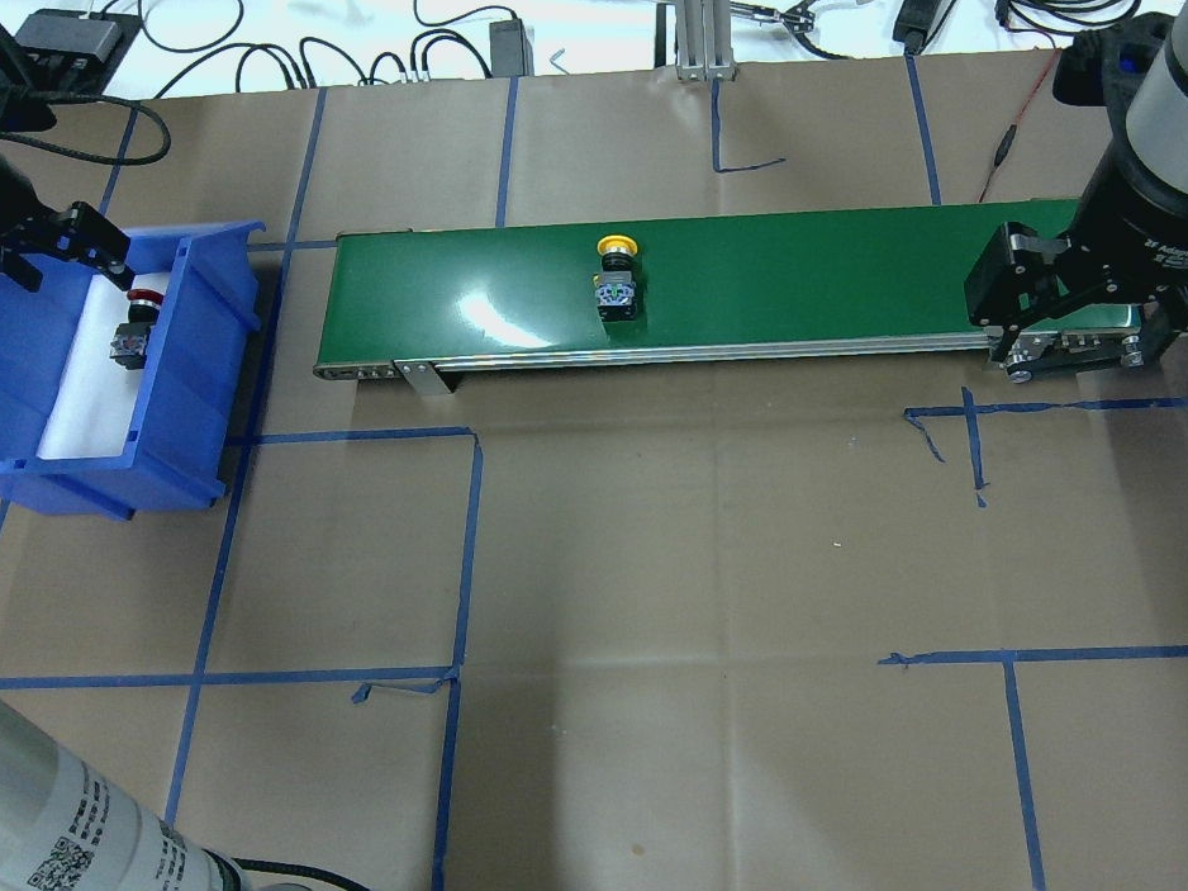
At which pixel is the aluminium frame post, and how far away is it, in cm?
(703, 9), 97.8 cm
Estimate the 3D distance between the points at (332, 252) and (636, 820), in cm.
68.5
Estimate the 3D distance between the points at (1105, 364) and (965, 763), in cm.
39.8
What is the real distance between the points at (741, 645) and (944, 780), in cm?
20.2
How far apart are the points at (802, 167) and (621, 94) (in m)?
0.25
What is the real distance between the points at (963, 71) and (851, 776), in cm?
80.2
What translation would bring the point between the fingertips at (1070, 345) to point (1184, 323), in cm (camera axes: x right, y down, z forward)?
4.5, -0.7, -4.7
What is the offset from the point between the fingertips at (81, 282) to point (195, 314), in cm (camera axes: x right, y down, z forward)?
10.1, 2.9, 1.1
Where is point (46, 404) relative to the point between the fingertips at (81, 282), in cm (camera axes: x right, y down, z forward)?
-7.3, 11.4, 5.4
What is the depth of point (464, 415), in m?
0.91
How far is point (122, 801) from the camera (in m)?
0.41
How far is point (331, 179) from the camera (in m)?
1.04
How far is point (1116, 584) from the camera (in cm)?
79.9
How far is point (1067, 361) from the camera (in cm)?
84.7
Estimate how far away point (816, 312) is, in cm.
85.5
